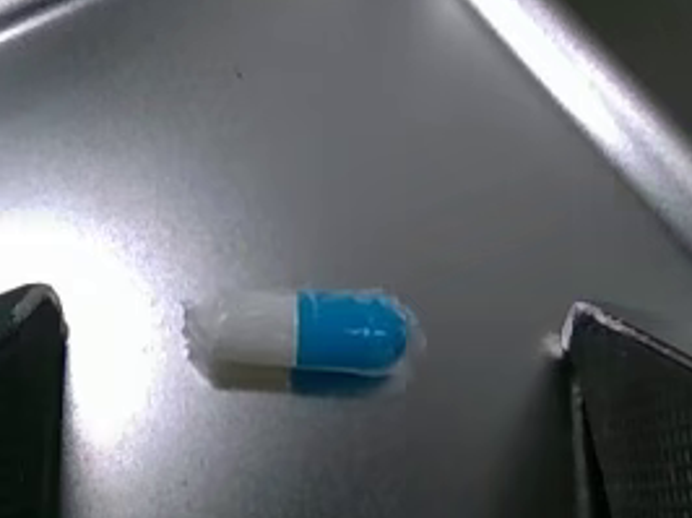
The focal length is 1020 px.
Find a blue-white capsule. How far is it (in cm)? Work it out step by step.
Location: (318, 331)
Edge pixels: (186, 334), (412, 334)
Size in pixels = 412 - 186 = 226 px
True size: about 2.3 cm
Depth = focal length * true size / size in pixels = 1020 * 2.3 / 226 = 10.4 cm
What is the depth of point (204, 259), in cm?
11.0
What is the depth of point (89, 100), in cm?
11.9
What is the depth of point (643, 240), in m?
0.116
